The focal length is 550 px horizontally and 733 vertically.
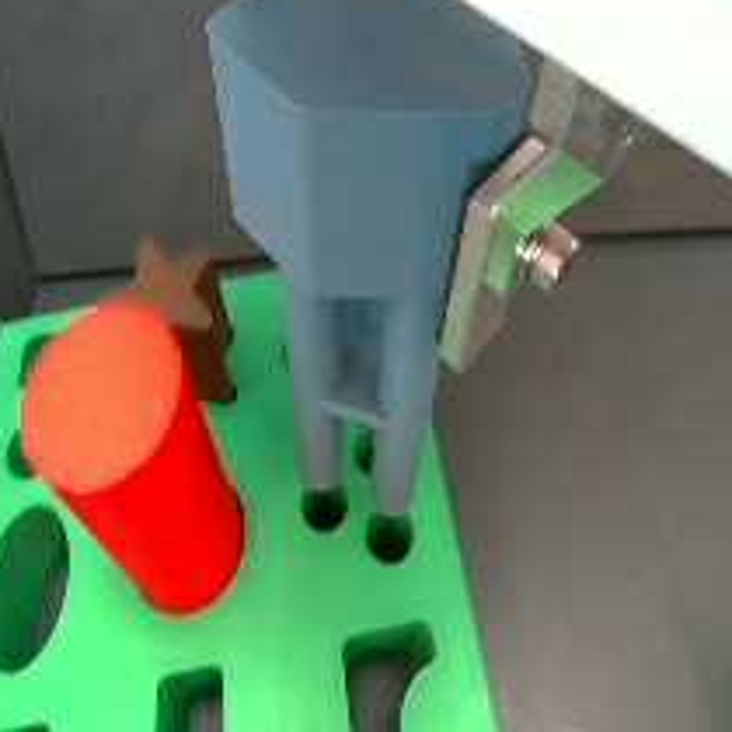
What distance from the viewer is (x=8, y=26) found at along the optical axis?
33.2cm

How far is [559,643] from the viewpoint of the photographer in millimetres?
279

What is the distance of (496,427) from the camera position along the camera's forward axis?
0.328m

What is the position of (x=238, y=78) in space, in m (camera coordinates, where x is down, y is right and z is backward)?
(-0.052, -0.031, -0.128)

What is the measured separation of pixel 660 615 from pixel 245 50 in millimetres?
282

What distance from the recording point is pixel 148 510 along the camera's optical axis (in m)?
0.168

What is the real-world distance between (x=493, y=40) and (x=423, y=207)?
0.114 ft

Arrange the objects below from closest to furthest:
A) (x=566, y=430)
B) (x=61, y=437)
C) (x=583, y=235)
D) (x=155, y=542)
(x=61, y=437)
(x=155, y=542)
(x=566, y=430)
(x=583, y=235)

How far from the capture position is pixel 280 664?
0.226m

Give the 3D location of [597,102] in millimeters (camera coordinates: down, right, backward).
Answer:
(-34, 39, -93)

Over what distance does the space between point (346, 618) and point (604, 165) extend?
0.593 ft

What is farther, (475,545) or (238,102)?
(475,545)

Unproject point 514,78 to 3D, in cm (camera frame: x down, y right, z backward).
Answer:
(-5.0, 3.4, -12.5)

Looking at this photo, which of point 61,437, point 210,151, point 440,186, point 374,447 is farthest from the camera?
point 210,151

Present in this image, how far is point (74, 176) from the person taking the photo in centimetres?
35.4

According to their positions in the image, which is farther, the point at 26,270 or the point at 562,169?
the point at 26,270

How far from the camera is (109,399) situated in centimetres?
16.1

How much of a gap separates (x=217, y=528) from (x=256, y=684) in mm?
53

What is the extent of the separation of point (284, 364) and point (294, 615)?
98 millimetres

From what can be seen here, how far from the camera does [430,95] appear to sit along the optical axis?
0.122m

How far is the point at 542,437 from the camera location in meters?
0.326

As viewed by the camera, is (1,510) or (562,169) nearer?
(562,169)

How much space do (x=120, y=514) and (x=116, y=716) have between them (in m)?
0.096
